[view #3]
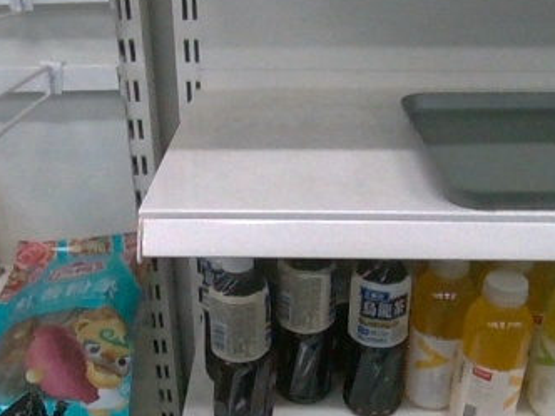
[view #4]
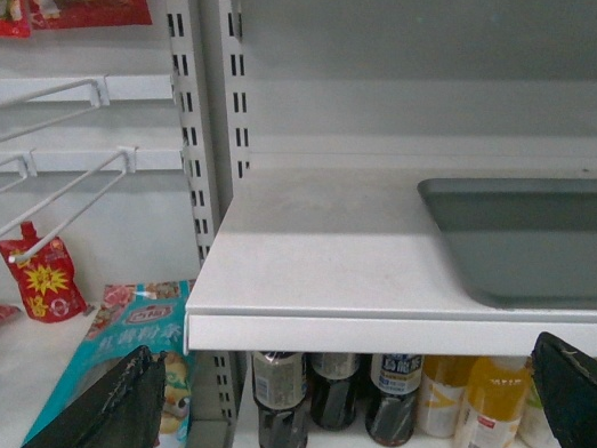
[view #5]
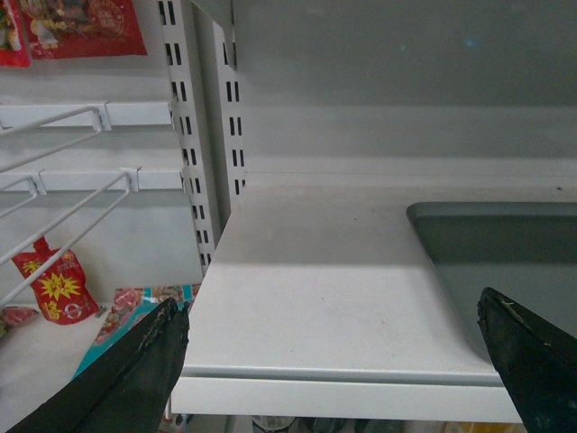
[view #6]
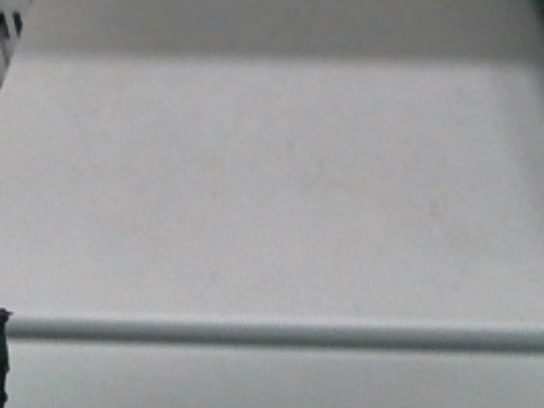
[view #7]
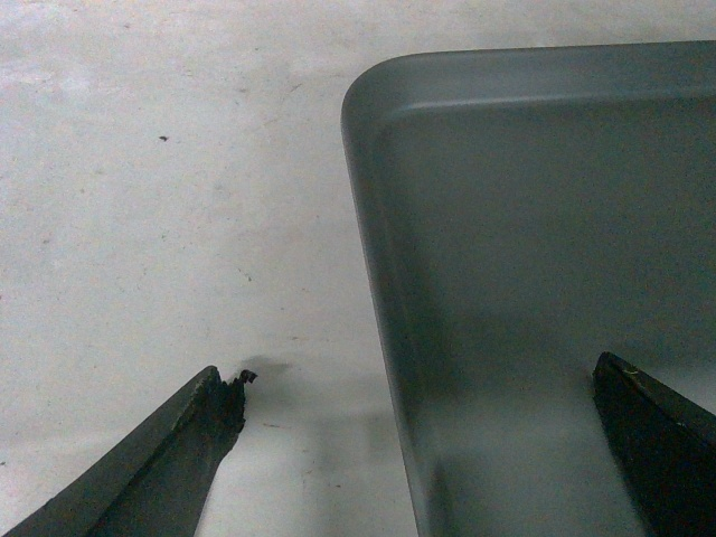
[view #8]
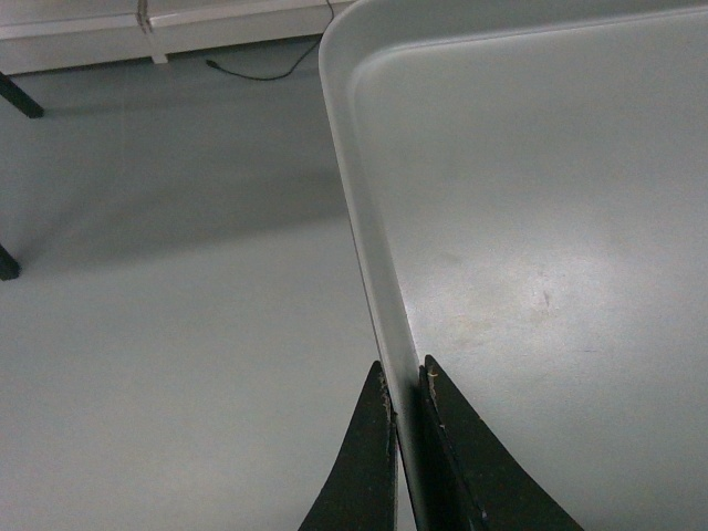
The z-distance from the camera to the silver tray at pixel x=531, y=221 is 12 cm.
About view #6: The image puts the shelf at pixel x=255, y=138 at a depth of 32 cm.
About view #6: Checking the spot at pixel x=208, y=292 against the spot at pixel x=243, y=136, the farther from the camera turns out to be the spot at pixel x=243, y=136.
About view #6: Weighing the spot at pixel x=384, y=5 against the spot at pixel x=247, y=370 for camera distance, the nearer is the spot at pixel x=247, y=370.
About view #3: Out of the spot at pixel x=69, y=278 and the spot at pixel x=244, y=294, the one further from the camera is the spot at pixel x=69, y=278.
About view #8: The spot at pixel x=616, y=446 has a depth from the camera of 10 cm.
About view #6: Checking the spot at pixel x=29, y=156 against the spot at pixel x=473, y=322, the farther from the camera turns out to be the spot at pixel x=29, y=156.
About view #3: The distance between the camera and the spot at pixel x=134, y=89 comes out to 82 cm.
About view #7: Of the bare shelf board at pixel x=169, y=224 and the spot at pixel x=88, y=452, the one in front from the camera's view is the spot at pixel x=88, y=452.
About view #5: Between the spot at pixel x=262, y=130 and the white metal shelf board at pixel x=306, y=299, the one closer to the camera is the white metal shelf board at pixel x=306, y=299.
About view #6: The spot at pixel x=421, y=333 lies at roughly 27 cm from the camera.
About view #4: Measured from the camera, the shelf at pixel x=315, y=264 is 43 cm away.
